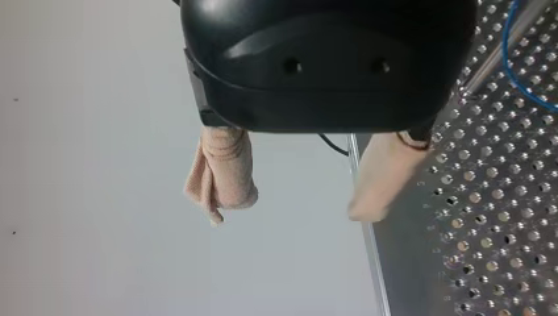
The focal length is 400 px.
> Estimate the distance between the camera and pixel 531,134. Tell me briefly.
Looks like 36.6 cm.
> As seen in the photo, which lies farther from the camera: pixel 453,240 or pixel 508,34? Tell me briefly.
I think pixel 453,240.
> What distance separates pixel 157,80 from the camera? Tell me briefly.
Around 44.2 cm.
> How far from the camera would you say pixel 161,83 is? Tell me briefly.
That's 44.1 cm.
> Let me know the depth of pixel 425,235. Tell me briefly.
It's roughly 35.7 cm from the lens.
